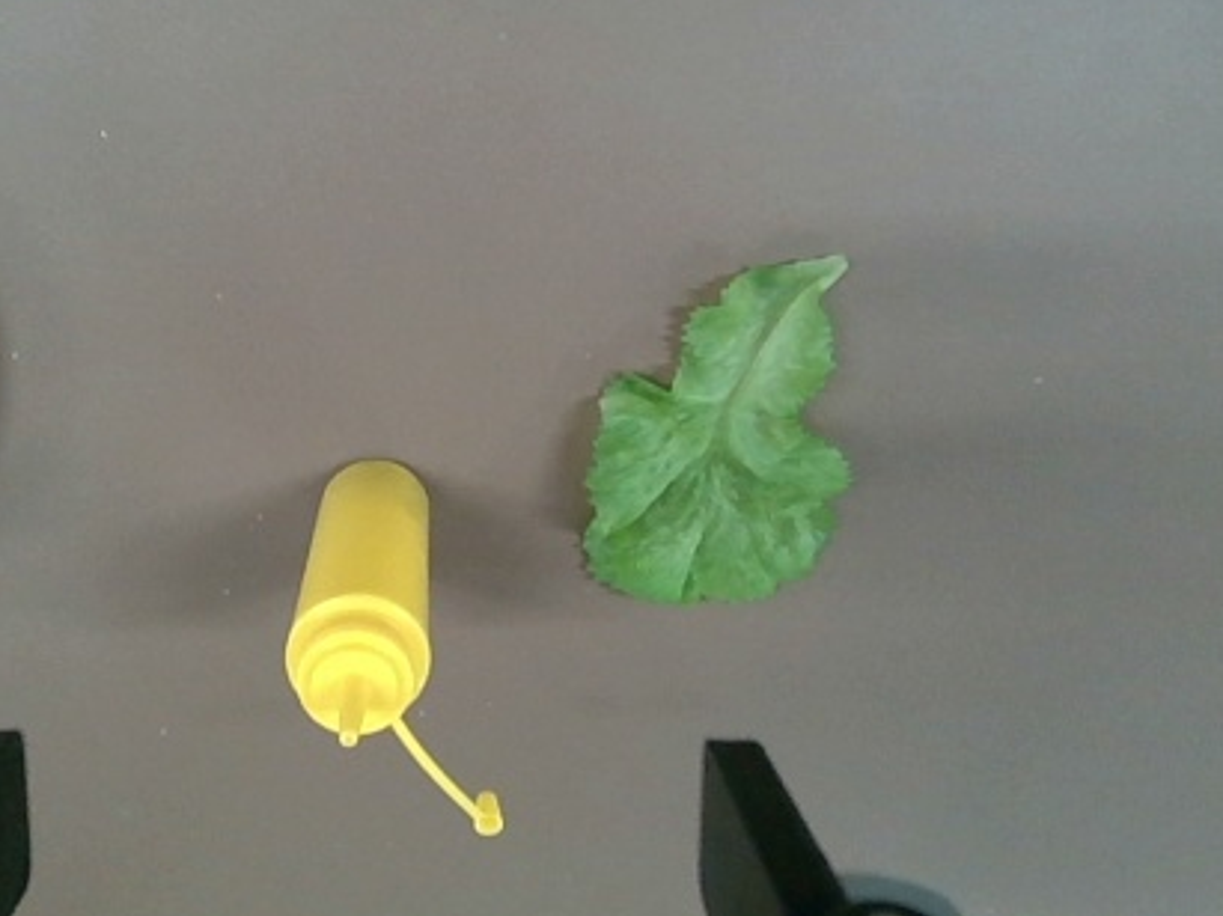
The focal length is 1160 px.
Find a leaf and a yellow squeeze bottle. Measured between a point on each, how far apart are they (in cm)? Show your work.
Leaf: pixel (712, 483), depth: about 50.2 cm
Yellow squeeze bottle: pixel (361, 631), depth: about 36.8 cm
Offset in the image plane: about 14.6 cm
Depth offset = 50.2 - 36.8 = 13.4 cm
Straight-line distance = sqrt(offset in the image plane^2 + depth offset^2) = sqrt(14.6^2 + 13.4^2) = 19.8 cm
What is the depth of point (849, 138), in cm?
47.2
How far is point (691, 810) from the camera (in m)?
0.557
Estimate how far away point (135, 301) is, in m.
0.483
